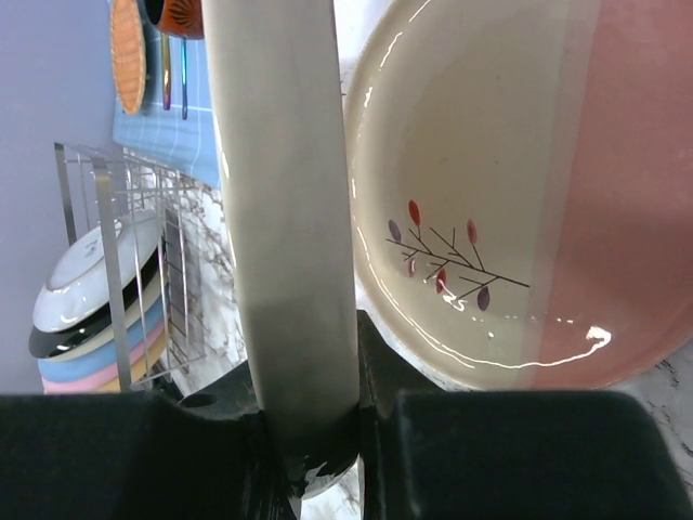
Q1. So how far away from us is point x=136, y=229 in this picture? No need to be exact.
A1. 56cm

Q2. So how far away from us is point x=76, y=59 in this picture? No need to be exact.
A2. 76cm

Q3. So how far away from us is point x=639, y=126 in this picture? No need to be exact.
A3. 15cm

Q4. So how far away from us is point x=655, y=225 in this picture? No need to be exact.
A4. 15cm

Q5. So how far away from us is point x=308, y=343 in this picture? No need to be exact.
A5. 7cm

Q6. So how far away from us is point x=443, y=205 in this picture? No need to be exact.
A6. 22cm

